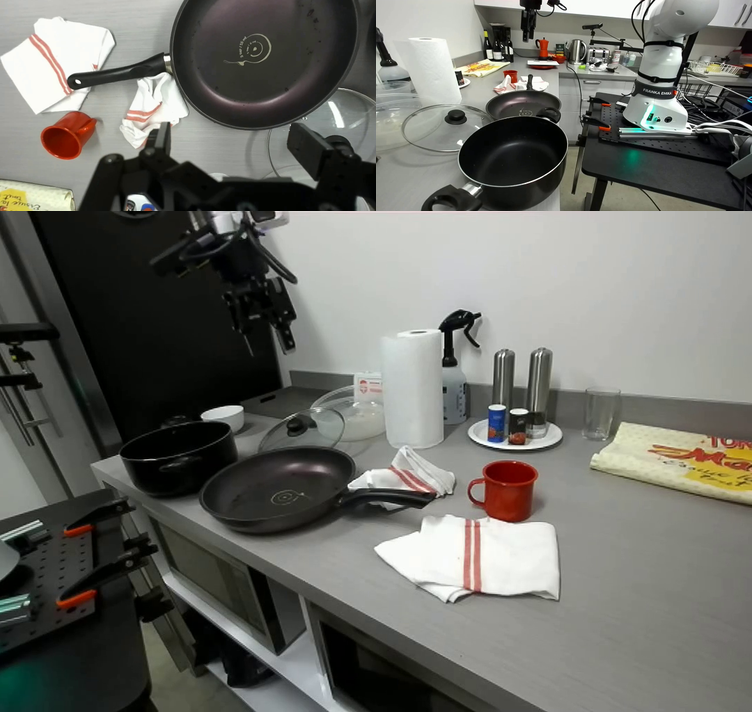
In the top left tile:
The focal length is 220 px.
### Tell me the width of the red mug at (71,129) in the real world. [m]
0.076

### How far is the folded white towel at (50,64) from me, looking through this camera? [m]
0.474

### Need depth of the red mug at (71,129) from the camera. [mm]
472

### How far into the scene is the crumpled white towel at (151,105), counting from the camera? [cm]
43.2

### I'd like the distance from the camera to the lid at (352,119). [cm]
47.0

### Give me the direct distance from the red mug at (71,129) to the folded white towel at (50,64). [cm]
14.9

